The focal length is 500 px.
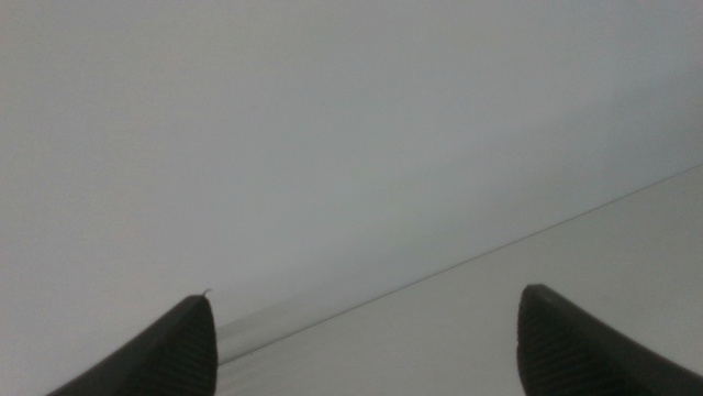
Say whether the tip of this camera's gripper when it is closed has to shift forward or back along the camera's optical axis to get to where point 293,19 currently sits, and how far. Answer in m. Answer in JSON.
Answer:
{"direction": "forward", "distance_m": 0.387}

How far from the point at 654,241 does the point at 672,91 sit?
0.247 metres

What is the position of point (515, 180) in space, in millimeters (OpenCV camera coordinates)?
(236, -25, 714)

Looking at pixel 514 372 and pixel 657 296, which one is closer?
pixel 514 372

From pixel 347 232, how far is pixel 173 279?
218 millimetres

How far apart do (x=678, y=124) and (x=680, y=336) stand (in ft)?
1.326

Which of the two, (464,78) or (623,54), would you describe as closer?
(464,78)

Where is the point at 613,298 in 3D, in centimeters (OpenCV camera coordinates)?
(31.8, 12.2, 60.7)

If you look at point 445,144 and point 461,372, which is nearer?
point 461,372

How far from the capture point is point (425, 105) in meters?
0.604

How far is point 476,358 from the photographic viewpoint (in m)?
0.546

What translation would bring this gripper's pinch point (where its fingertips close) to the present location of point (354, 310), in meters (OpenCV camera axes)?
(0.000, 0.120, 0.548)

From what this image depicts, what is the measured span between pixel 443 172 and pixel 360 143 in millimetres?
131

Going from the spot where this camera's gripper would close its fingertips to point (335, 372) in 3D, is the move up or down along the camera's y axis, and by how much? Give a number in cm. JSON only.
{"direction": "down", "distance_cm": 16.8}

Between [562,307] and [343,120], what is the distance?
1.594ft

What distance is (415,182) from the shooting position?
64.8 cm

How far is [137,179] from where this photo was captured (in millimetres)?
528

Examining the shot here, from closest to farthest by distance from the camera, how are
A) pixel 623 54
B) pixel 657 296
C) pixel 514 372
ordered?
1. pixel 514 372
2. pixel 657 296
3. pixel 623 54

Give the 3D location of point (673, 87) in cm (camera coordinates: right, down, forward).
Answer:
(49.1, -16.8, 75.9)

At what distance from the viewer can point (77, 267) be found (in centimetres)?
54.5

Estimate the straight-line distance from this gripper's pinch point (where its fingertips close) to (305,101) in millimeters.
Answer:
453

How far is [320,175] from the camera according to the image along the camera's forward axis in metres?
0.594

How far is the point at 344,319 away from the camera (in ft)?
2.150

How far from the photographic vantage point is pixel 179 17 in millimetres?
479

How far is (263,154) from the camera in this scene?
1.843 ft

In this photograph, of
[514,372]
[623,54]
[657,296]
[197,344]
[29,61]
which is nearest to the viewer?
[197,344]

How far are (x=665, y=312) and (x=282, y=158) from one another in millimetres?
478
